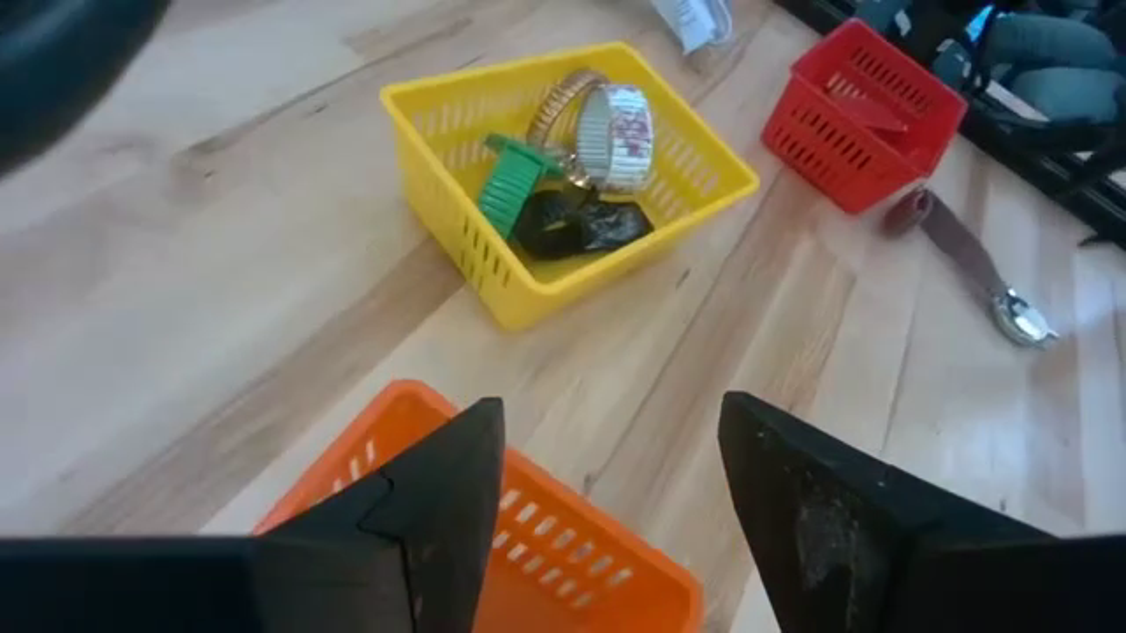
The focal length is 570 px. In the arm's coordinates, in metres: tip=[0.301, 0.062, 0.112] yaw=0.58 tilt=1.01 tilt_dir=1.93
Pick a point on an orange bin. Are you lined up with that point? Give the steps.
Orange bin: pixel (576, 577)
Where the gripper would land if lowered vertically: (482, 565)
Gap right in the image ≈ 0.025 m
Gap up in the image ≈ -0.007 m
Image right, in the arm's axes = (cos(yaw), sin(yaw)) = (cos(0.58), sin(0.58)) = (0.836, 0.548)
Image up, in the arm's axes = (-sin(yaw), cos(yaw)) = (-0.548, 0.836)
Move = gap right × image right + gap up × image up = 0.025 × (0.836, 0.548) + (-0.007) × (-0.548, 0.836) = (0.025, 0.008) m
Target = tip + move = (0.301, 0.062) + (0.025, 0.008) = (0.326, 0.070) m
Length of the move = √(0.025² + 0.008²) = 0.026 m
Lined up (within 0.02 m)? 0.026 ≥ 0.02, so no
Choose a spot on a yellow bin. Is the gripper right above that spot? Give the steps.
Yellow bin: pixel (447, 108)
Where the gripper would land if lowered vertically: (482, 565)
Gap right in the image ≈ -0.044 m
Gap up in the image ≈ 0.179 m
Image right, in the arm's axes = (cos(yaw), sin(yaw)) = (cos(0.58), sin(0.58)) = (0.836, 0.548)
Image up, in the arm's axes = (-sin(yaw), cos(yaw)) = (-0.548, 0.836)
Move = gap right × image right + gap up × image up = -0.044 × (0.836, 0.548) + 0.179 × (-0.548, 0.836) = (-0.135, 0.126) m
Target = tip + move = (0.301, 0.062) + (-0.135, 0.126) = (0.166, 0.188) m
Length of the move = √((-0.135)² + 0.126²) = 0.185 m
Lined up (within 0.02 m)? 0.185 ≥ 0.02, so no
